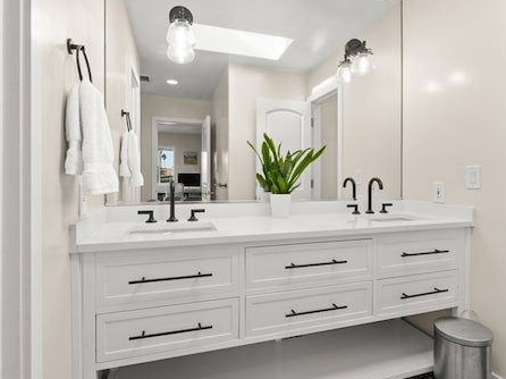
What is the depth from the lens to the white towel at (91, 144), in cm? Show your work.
Opposite edges: (77, 82), (94, 195)
Real size across the line of sight ≈ 36.4 cm
Size in pixels = √((94 − 77)² + (195 − 82)²) = 114 px
Focal length ≈ 310 px
Distance = focal length × real size ÷ size in pixels = 310 × 36.4 ÷ 114 = 99.0 cm
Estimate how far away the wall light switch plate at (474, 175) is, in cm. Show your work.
Opposite edges: (472, 165), (473, 189)
Real size across the line of sight ≈ 13.1 cm
Size in pixels = √((473 − 472)² + (189 − 165)²) = 24 px
Distance = focal length × real size ÷ size in pixels = 310 × 13.1 ÷ 24 = 169.2 cm
